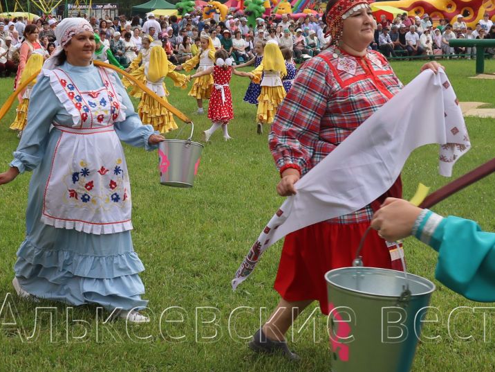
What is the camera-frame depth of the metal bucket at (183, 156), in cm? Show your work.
Opposite edges: (190, 132), (190, 187)
Physical size across the view ≈ 34.4 cm
Size in the image = 187 - 132 = 55 px
Focal length ≈ 880 px
Depth = focal length × physical size / size in the image = 880 × 34.4 / 55 = 550.4 cm
